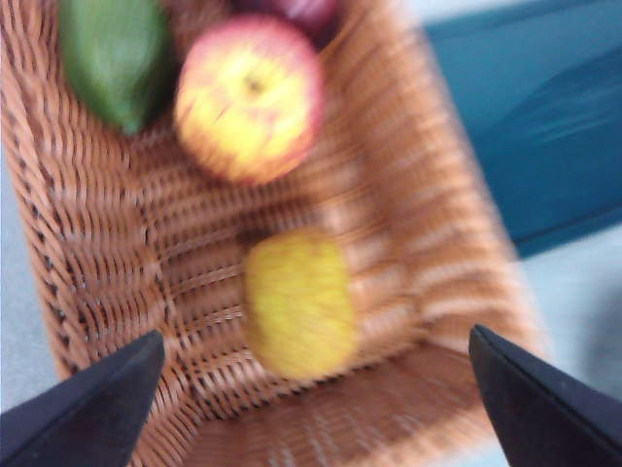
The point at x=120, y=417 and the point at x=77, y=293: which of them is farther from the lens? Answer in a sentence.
Of the point at x=120, y=417 and the point at x=77, y=293, the more remote from the camera is the point at x=77, y=293.
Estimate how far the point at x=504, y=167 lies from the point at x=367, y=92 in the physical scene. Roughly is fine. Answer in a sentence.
The distance from the point at x=367, y=92 to the point at x=504, y=167 is 11 cm.
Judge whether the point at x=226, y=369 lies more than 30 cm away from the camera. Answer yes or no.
no
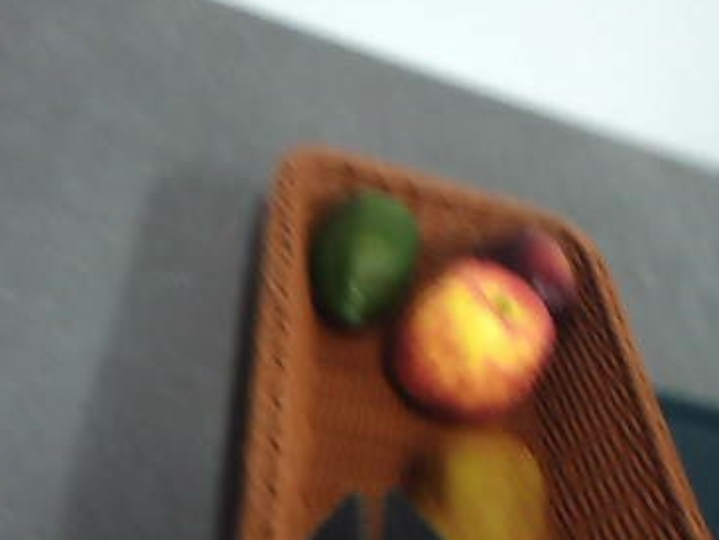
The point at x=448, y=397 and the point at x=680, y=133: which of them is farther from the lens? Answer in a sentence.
Of the point at x=448, y=397 and the point at x=680, y=133, the more remote from the camera is the point at x=680, y=133.
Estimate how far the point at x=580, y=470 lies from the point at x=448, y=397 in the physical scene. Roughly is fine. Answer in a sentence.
The distance from the point at x=448, y=397 to the point at x=580, y=470 is 8 cm.
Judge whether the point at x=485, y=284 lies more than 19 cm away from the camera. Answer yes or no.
yes
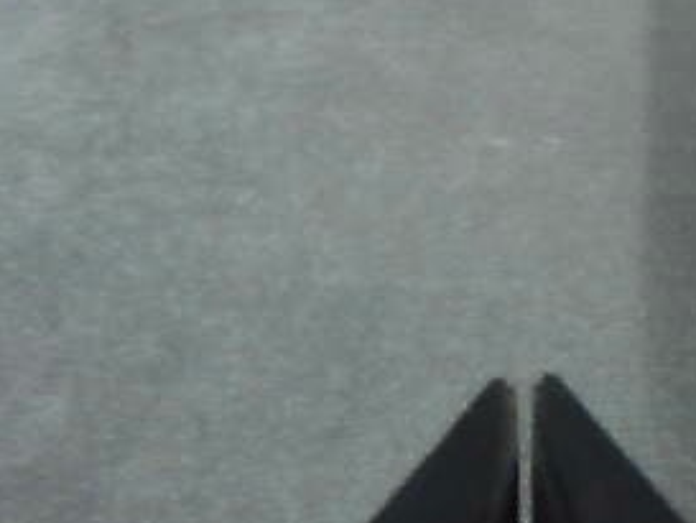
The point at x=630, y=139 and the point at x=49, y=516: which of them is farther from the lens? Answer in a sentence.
Of the point at x=630, y=139 and the point at x=49, y=516, the more remote from the camera is the point at x=630, y=139.
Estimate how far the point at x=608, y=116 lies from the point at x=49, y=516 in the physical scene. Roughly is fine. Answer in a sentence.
The distance from the point at x=49, y=516 to the point at x=608, y=116 is 21 cm.
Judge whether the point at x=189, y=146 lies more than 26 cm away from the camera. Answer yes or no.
yes
